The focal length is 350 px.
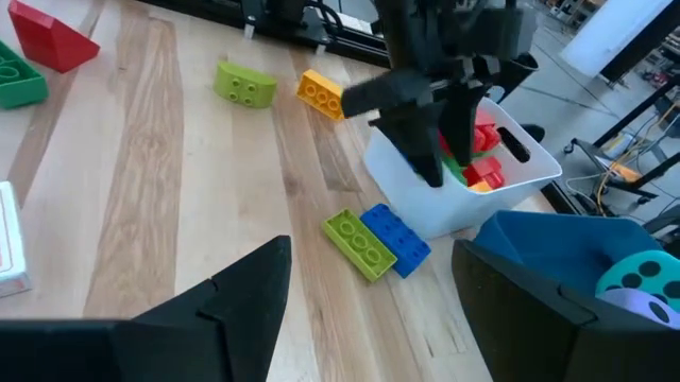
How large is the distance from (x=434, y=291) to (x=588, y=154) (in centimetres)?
343.2

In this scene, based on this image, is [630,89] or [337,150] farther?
[630,89]

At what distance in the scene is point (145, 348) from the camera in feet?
0.13

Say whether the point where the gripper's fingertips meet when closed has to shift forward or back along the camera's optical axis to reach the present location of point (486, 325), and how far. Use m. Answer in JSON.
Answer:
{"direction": "back", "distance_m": 0.023}

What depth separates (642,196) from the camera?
2912 millimetres

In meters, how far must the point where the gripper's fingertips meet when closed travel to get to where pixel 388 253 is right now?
0.19

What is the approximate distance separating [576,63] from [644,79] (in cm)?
87.0

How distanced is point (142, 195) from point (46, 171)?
0.205ft

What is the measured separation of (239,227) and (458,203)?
0.606ft

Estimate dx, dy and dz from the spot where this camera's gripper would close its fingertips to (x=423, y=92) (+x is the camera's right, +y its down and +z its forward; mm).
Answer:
(46, -87, 129)

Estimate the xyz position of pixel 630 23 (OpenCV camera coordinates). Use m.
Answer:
(3.904, -2.264, 4.630)

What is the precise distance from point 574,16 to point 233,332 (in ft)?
23.53

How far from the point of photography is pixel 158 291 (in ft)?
0.71

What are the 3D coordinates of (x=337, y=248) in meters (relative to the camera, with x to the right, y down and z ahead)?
(-0.003, 0.048, 0.295)

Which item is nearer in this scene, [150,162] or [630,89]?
[150,162]

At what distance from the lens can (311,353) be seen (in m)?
0.23

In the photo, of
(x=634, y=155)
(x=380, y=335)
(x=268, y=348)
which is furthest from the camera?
(x=634, y=155)

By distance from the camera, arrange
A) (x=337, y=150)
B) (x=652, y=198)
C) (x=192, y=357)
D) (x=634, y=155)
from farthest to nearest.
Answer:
(x=634, y=155), (x=652, y=198), (x=337, y=150), (x=192, y=357)

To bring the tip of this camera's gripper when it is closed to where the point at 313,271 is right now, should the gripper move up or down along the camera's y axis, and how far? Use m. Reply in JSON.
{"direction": "down", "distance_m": 0.044}

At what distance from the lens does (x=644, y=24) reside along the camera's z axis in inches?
180.62

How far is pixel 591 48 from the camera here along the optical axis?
499.0 centimetres

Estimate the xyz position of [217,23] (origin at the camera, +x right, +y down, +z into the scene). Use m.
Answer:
(-0.166, -0.227, 0.464)

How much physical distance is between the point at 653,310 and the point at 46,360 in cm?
37.0

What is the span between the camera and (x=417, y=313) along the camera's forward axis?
0.28m

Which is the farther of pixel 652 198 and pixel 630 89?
pixel 630 89

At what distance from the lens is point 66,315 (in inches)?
7.46

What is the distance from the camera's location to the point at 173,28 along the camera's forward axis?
416mm
